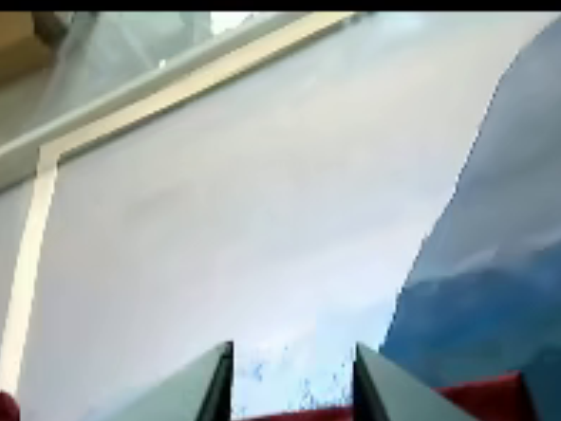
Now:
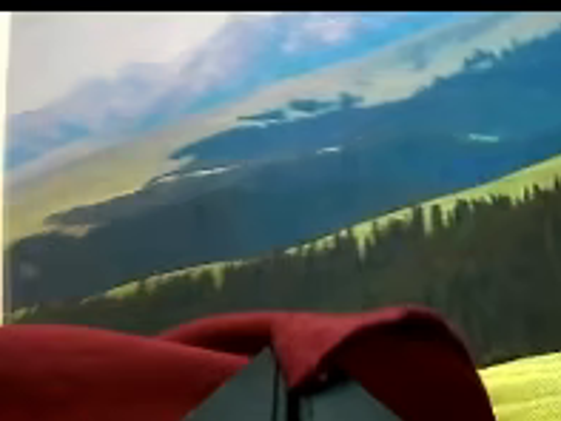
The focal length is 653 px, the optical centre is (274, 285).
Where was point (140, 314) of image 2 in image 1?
out of view
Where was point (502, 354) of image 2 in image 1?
out of view
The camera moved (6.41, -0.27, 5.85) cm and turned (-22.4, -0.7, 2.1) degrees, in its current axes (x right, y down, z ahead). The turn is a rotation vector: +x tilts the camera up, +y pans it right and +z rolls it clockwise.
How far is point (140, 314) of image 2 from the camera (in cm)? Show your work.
Match in image 1: out of view, so can't triangulate
Depth ~ 44.3 cm
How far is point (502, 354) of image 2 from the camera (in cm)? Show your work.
Match in image 1: out of view, so can't triangulate
Depth ~ 33.6 cm
